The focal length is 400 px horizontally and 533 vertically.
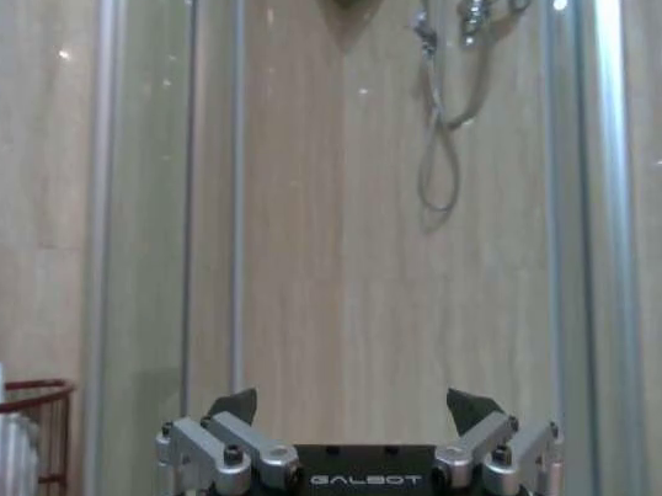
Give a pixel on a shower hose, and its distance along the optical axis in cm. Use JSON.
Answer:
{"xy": [437, 127], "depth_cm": 132.0}

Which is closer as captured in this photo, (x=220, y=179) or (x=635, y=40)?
(x=220, y=179)

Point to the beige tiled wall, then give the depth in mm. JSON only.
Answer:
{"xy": [329, 249], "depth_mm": 1437}

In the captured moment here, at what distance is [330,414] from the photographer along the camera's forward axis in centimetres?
137.8

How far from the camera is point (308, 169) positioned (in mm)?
1388

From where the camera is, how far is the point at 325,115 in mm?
1466

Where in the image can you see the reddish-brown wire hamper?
(33, 399)

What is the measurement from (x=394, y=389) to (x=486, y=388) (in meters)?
0.302

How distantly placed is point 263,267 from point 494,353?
0.694 metres

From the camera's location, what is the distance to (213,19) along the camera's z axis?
2.207ft

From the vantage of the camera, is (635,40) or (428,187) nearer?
(635,40)

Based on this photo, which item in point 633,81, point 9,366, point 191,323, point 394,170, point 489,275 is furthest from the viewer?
point 394,170

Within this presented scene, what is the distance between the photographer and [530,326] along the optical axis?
3.496 feet

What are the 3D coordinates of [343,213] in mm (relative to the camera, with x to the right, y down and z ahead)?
(48, -94, 1507)

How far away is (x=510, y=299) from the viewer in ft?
3.639

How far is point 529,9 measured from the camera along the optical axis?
1165 mm

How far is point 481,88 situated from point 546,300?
51.9cm

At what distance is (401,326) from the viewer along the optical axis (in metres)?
1.317

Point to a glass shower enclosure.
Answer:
(156, 275)

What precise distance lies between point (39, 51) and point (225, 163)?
0.532 metres

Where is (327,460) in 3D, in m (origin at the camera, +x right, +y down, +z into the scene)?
(-0.001, 0.058, 0.143)
